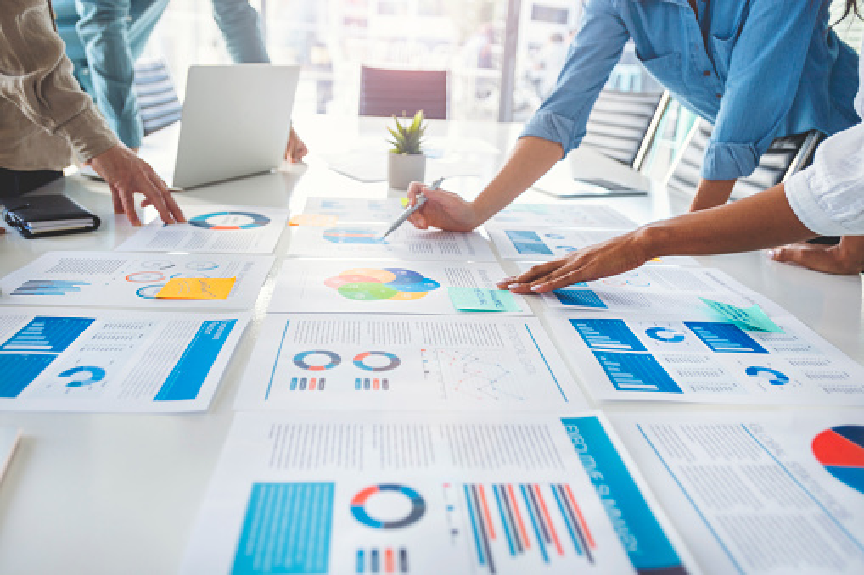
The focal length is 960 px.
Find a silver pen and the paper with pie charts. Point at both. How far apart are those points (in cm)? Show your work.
Silver pen: pixel (411, 209), depth ≈ 126.8 cm
Paper with pie charts: pixel (408, 365), depth ≈ 86.9 cm
Gap across the image ≈ 17.3 cm
Depth gap = 126.8 - 86.9 = 39.9 cm
Distance = sqrt(gap across the image^2 + depth gap^2) = sqrt(17.3^2 + 39.9^2) = 43.5 cm
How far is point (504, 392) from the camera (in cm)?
83.3
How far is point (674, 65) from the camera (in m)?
1.372
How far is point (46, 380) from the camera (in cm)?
82.4
